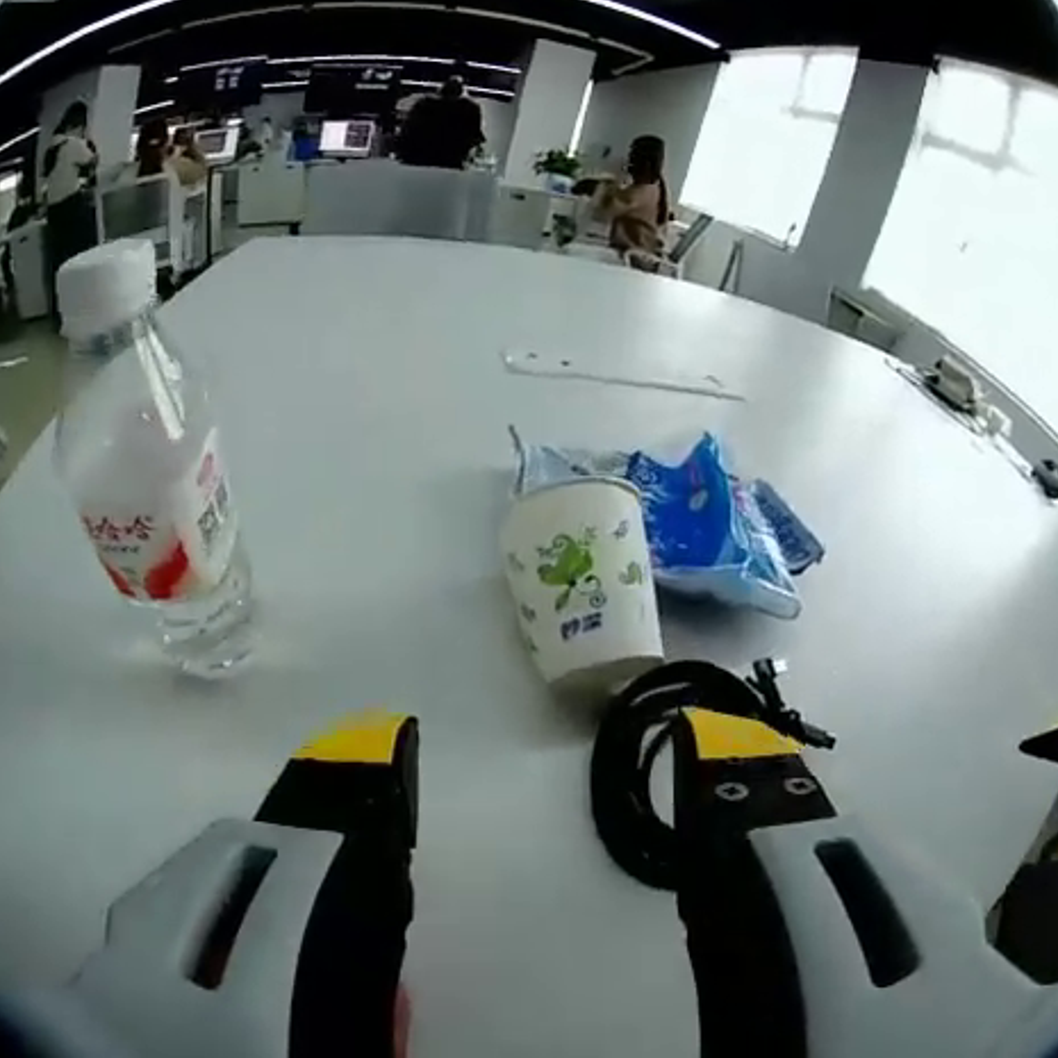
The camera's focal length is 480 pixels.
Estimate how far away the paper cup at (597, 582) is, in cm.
20.5
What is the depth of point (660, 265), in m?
2.364
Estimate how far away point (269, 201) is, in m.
3.487
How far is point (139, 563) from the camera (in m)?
0.112
